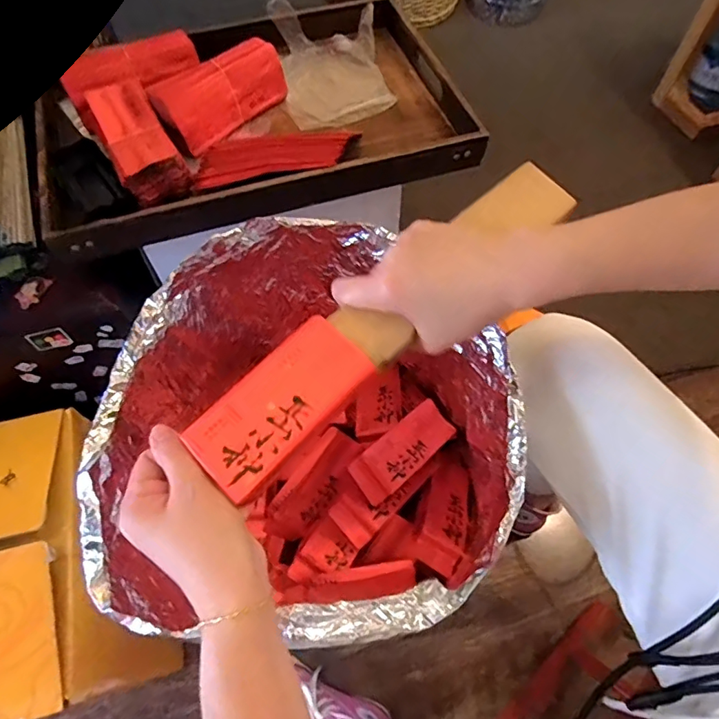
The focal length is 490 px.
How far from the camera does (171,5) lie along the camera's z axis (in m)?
1.28

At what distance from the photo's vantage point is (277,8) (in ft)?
2.04

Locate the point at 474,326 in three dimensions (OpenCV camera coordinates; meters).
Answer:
(0.073, -0.021, 0.311)

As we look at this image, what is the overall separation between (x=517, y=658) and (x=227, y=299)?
0.66m

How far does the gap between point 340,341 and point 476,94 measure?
1.58m

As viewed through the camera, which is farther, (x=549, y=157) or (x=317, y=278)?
(x=549, y=157)

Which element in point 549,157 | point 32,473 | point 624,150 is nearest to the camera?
point 32,473

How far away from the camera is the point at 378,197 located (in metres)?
0.62

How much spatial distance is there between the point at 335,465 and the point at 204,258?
0.27m

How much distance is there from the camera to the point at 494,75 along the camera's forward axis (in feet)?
5.09

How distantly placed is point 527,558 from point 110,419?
0.69 meters

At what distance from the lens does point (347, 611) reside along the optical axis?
33.7 centimetres

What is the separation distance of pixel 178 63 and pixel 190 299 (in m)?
0.30

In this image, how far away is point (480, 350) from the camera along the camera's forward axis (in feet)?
1.48

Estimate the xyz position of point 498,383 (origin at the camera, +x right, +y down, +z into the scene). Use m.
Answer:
(0.122, 0.021, 0.428)

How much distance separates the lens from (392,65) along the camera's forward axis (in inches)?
24.96

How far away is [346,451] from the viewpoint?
56.7 cm

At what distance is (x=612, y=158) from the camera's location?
145.2 cm

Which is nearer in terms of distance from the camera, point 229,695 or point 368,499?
point 229,695

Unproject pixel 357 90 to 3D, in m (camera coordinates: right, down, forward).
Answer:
(-0.002, -0.331, 0.605)

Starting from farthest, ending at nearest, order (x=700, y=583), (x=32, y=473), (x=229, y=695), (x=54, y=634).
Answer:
(x=32, y=473) → (x=54, y=634) → (x=700, y=583) → (x=229, y=695)

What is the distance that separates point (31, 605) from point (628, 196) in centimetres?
170.0

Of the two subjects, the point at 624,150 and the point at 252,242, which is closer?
the point at 252,242
